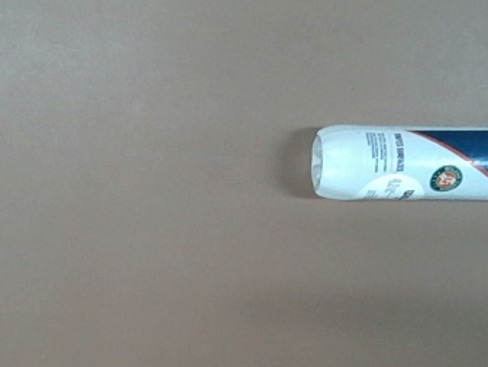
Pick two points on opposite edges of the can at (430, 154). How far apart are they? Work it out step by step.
Physical span ≈ 6.9 cm
Endpoints: (430, 128), (430, 199)
Span in pixels = 199 - 128 = 71 px
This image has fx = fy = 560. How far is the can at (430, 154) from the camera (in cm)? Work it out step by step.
Depth = focal length × physical span / span in pixels = 560 × 6.9 / 71 = 54.4 cm
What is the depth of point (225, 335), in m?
0.656
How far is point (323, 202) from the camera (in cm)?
61.9
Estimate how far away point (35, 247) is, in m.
0.645
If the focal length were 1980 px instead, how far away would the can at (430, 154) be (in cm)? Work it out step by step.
Depth = focal length × physical span / span in pixels = 1980 × 6.9 / 71 = 192.4 cm
